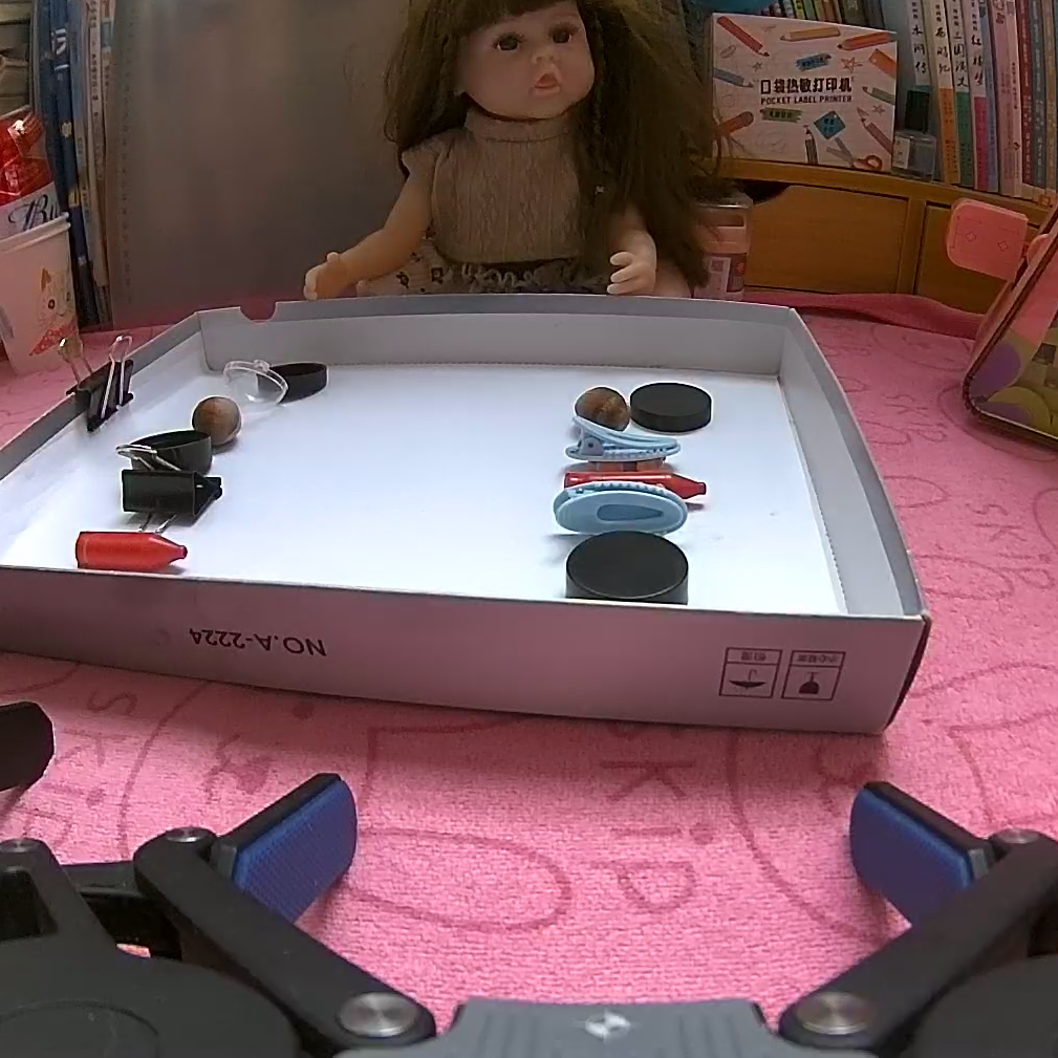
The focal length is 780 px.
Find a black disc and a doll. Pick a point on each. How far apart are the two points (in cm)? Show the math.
Black disc: pixel (673, 409), depth: about 30.1 cm
Doll: pixel (552, 125), depth: about 34.4 cm
Offset across the image: about 17.5 cm
Depth offset = 34.4 - 30.1 = 4.3 cm
Straight-line distance = sqrt(offset across the image^2 + depth offset^2) = sqrt(17.5^2 + 4.3^2) = 18.0 cm
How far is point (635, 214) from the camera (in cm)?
37.0
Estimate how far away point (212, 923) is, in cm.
6.6
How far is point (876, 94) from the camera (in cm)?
39.0
